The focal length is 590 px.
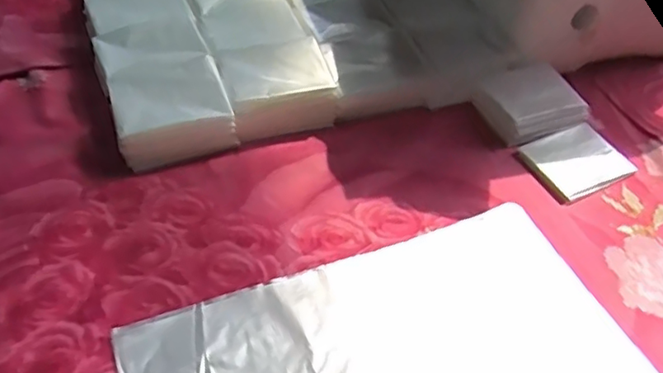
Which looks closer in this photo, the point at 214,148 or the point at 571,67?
the point at 214,148

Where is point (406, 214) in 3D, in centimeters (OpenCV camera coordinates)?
(5.7, 2.1, 44.6)

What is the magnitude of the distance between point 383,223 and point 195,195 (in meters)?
0.142

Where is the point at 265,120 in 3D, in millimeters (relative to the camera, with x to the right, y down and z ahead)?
(-53, -53, 472)

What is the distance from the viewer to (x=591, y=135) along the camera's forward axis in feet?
1.665

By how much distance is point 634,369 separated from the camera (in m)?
0.372

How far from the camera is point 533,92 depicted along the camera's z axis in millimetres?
517

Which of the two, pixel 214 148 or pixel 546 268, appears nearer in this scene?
pixel 546 268

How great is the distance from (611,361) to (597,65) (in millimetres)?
331

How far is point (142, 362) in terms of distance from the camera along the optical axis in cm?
34.8

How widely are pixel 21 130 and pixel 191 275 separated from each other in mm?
205

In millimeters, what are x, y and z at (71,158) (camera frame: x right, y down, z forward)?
(-204, -22, 460)

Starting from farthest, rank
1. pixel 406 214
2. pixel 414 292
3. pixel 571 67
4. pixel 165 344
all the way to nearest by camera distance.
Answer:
pixel 571 67, pixel 406 214, pixel 414 292, pixel 165 344

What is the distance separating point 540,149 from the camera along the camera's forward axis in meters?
0.489

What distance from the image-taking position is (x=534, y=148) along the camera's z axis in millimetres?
490

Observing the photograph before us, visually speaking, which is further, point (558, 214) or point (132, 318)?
point (558, 214)

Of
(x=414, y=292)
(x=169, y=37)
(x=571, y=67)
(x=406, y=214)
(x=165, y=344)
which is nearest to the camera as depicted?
(x=165, y=344)

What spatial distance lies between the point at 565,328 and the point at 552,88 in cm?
22.4

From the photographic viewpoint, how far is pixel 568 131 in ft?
1.655

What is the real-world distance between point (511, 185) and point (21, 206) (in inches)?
14.62

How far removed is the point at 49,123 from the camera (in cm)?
48.5

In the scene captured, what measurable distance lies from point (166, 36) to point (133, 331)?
262mm

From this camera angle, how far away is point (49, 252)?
39.5cm
